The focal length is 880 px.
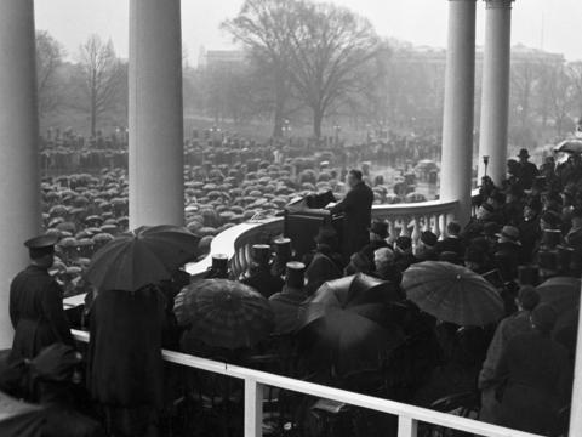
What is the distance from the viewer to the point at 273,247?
17426 mm

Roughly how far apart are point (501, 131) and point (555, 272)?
19456mm

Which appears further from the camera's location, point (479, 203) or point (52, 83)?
point (52, 83)

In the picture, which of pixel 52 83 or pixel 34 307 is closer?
pixel 34 307

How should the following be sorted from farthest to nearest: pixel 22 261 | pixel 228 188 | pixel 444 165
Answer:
1. pixel 228 188
2. pixel 444 165
3. pixel 22 261

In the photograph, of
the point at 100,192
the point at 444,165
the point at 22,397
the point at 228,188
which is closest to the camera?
the point at 22,397

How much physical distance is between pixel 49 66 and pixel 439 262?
52.6 metres

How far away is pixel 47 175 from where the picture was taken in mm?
56430

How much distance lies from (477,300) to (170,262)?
11.0 ft

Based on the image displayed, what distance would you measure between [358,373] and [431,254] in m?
4.74

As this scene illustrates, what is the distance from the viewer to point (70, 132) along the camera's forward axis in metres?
61.3

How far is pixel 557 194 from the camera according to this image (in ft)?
68.8

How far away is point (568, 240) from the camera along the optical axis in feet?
46.6

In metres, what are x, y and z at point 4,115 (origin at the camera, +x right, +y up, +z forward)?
(-3.43, 1.23, 10.58)

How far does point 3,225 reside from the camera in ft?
35.2

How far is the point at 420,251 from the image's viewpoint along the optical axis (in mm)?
13583

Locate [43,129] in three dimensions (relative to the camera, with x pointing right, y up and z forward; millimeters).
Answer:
(-17314, 6227, 61740)

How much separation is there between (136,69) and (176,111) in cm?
81

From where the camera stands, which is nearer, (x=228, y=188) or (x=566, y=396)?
(x=566, y=396)

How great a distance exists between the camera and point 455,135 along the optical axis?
25.1m

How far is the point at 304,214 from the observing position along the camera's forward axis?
17062mm

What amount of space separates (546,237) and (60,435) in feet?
33.0

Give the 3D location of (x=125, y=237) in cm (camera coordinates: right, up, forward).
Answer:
(-169, -19, 903)
